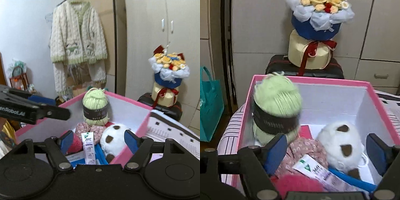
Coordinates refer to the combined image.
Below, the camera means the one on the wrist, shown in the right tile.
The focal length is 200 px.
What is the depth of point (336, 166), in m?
0.28
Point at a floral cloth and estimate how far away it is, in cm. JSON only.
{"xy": [305, 149], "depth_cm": 28.7}
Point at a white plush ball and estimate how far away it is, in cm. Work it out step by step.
Location: (341, 142)
Endpoints: (331, 123), (353, 169)
Size in pixels = √((353 − 331)² + (169 − 123)²) = 51 px
True size ≈ 8.0 cm
Distance = focal length × true size / size in pixels = 200 × 8.0 / 51 = 31.4 cm
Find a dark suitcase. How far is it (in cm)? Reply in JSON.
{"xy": [279, 62], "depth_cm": 89.0}
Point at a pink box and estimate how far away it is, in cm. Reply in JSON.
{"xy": [311, 82], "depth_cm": 33.5}
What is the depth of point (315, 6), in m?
0.66
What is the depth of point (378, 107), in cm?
31.2
